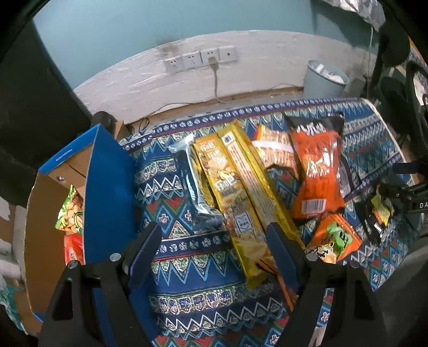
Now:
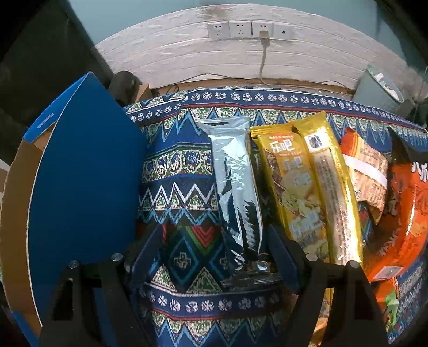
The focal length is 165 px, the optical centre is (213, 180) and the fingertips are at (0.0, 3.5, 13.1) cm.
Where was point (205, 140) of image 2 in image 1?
[168, 153]
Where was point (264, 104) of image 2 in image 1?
[201, 125]
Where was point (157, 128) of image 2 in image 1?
[139, 152]
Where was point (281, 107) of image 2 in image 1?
[211, 124]
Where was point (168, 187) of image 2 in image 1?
[151, 183]
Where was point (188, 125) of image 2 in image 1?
[158, 147]
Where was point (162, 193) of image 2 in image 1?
[148, 187]
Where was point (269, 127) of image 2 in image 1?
[202, 138]
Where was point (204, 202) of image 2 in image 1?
[171, 186]
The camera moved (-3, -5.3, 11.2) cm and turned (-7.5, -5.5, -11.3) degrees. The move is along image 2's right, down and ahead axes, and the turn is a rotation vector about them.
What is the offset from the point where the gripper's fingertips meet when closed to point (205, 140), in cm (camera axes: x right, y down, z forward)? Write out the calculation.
Match in image 1: (168, 153)
Lens distortion: small
Without the rotation = (168, 153) rotated by (7.5, 5.5, 11.3) degrees = (192, 124)
Parallax in y = 124 − 140 = -16 px
Pixels from centre = 124 − 180 = -56 px
Depth = (focal length × move down − pixels from centre × move ahead) / parallax = (165 × (-5.3) − (-56) × 11.2) / (-16) = (-874.5 − (-627.2)) / (-16) = -247.3 / (-16) = 15.5 cm
Right of the camera = (x − centre x) × depth / focal length = (205 − 213) × 15.5 / 165 = -0.8 cm
Down from the camera = (y − centre y) × depth / focal length = (140 − 180) × 15.5 / 165 = -3.8 cm
Offset = (right, down, depth) − fingertips = (-0.8, -3.8, 15.5) − (0.0, 3.5, 13.1) = (-0.8, -7.3, 2.4) cm
Between the fingers? no
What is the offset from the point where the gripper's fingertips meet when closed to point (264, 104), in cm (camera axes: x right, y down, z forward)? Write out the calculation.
Match in image 1: (201, 125)
Lens distortion: too large to triangulate
Depth ≈ 16.9 cm
Right of the camera ≈ 5.9 cm
Down from the camera ≈ -8.7 cm
Offset = (right, down, depth) − fingertips = (5.9, -8.7, 16.9) − (0.0, 3.5, 13.1) = (5.9, -12.2, 3.8) cm
Between the fingers? no
